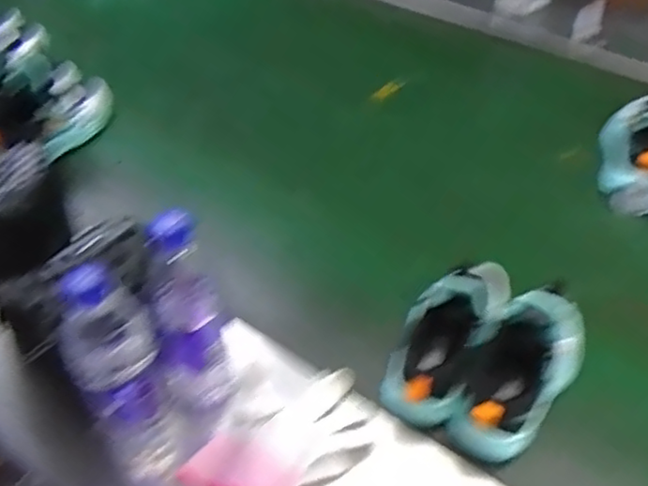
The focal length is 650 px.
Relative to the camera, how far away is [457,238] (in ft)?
3.089

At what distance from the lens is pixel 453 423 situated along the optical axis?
65.0cm

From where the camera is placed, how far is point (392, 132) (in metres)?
0.885

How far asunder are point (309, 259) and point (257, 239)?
0.287 ft

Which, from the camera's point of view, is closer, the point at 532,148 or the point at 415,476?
the point at 415,476

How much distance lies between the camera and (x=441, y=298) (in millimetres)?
636

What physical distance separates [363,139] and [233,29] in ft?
1.546

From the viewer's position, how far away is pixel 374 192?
2.899ft

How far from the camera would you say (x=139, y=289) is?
59.3 centimetres

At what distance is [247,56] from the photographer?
122.5 centimetres

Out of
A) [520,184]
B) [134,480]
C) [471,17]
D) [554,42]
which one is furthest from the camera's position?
[471,17]

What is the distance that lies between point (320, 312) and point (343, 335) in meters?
0.053

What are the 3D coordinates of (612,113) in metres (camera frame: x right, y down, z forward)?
(0.440, -0.198, 0.995)

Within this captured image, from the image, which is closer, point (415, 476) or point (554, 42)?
point (415, 476)

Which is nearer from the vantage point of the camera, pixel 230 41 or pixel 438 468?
pixel 438 468

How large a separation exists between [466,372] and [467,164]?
0.369 meters

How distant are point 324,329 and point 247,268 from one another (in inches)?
6.26

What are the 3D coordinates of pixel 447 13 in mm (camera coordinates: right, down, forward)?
(253, -468, 1331)

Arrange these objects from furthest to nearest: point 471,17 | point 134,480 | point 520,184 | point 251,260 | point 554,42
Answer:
1. point 471,17
2. point 554,42
3. point 520,184
4. point 251,260
5. point 134,480

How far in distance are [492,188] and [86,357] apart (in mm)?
615

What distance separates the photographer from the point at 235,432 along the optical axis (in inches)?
24.72

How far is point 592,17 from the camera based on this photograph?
1.186 metres

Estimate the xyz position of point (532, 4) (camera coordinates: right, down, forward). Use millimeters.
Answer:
(385, -441, 1206)
